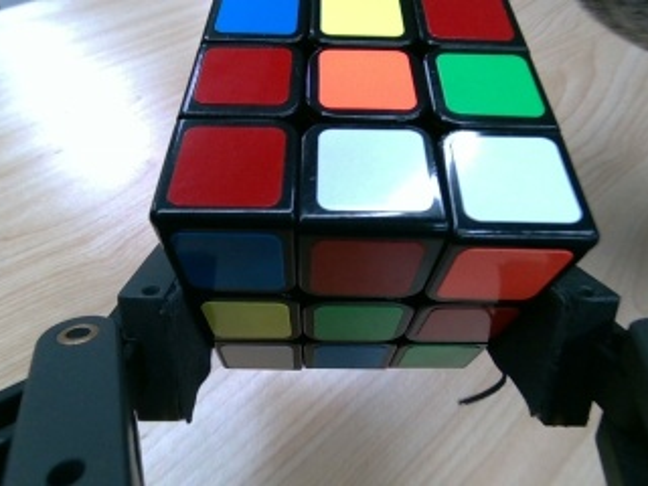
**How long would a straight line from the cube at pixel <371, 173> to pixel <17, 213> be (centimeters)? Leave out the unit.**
22.3

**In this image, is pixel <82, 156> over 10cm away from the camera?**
Yes

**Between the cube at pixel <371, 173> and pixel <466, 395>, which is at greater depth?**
pixel <466, 395>

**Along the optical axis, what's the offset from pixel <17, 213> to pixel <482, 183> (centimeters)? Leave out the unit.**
-15.0

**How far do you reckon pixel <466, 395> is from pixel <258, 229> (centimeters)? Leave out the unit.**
14.3

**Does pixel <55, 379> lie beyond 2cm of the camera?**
Yes

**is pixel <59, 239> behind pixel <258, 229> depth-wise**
Yes

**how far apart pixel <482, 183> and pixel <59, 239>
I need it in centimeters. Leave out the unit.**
20.8

